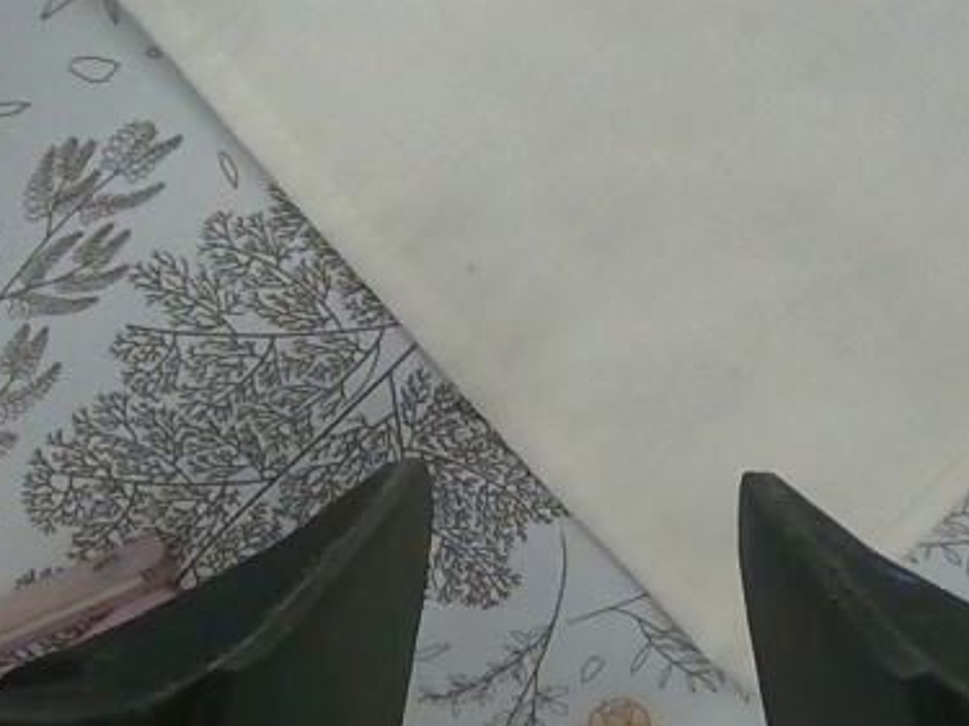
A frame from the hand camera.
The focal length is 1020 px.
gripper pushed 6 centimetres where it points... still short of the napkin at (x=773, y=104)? yes
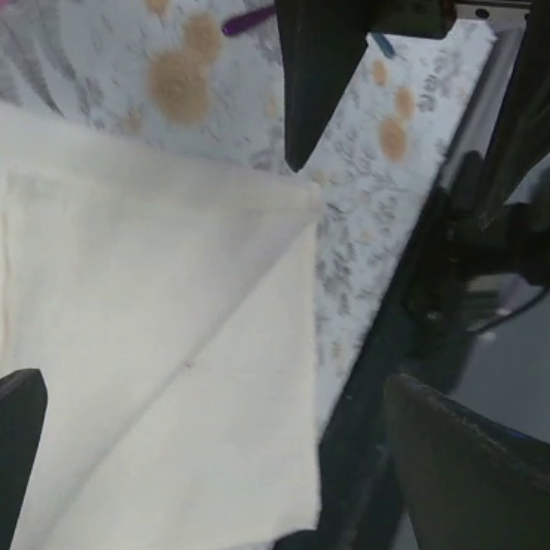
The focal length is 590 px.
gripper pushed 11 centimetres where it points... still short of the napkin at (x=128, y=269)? yes
